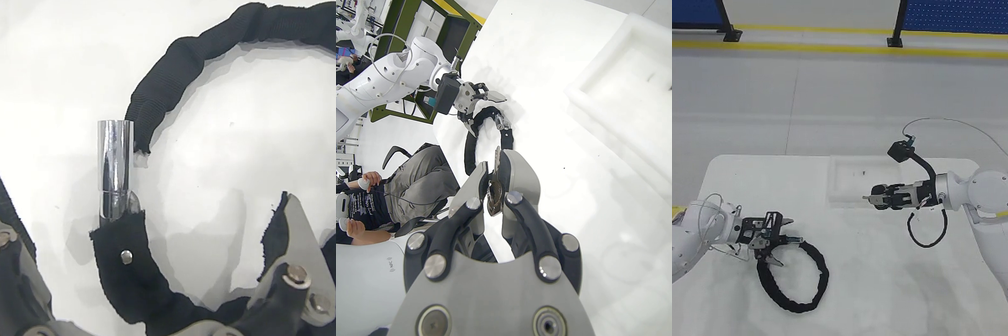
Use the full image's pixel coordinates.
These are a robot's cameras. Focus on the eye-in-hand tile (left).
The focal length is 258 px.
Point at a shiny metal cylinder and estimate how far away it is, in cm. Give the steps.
Position in the image: (113, 168)
Endpoints: (115, 120), (115, 219)
Size in the image = 219 - 120 = 99 px
True size ≈ 5.0 cm
Distance = focal length × true size / size in the image = 258 × 5.0 / 99 = 13.0 cm
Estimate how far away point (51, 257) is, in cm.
15.5
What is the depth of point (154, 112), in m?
0.150
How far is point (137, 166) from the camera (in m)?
0.163
